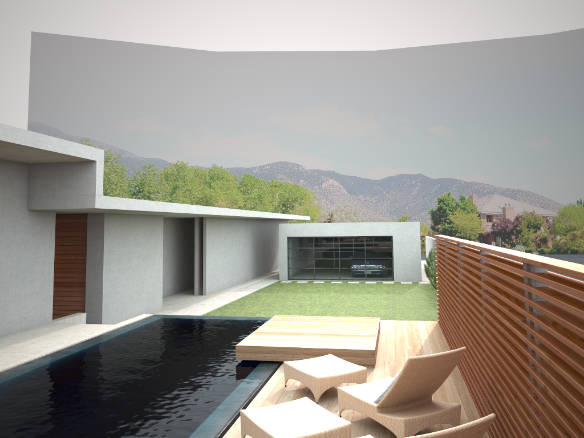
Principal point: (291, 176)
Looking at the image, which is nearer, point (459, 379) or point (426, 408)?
point (426, 408)

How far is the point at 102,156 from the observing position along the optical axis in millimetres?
10022

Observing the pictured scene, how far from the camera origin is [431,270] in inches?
812

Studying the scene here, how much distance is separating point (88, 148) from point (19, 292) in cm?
310

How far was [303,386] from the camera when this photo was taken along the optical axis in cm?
615

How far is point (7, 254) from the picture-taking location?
9.45m

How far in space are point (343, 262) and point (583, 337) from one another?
2248 centimetres

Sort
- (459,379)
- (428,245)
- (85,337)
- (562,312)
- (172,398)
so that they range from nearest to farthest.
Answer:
(562,312) → (172,398) → (459,379) → (85,337) → (428,245)

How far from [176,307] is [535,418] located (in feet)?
47.9

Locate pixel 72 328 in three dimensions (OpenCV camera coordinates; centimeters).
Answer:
(-433, 300, 993)

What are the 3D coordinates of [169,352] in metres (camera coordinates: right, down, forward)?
(-1.94, 2.78, 7.95)

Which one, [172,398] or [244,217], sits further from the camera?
[244,217]

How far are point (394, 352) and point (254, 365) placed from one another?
2.21 m

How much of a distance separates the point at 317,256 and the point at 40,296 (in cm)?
1580

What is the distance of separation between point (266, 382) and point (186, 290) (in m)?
15.1

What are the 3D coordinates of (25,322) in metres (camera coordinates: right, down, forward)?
(-5.21, 2.86, 9.87)

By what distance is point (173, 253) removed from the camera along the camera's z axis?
19.9m

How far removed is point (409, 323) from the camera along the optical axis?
10.1 meters

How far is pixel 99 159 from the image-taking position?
9900mm

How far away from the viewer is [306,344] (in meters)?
7.34

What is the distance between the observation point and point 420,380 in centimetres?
455

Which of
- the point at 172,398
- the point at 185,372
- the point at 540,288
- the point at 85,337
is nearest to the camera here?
the point at 540,288

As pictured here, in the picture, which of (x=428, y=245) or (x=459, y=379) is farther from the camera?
(x=428, y=245)
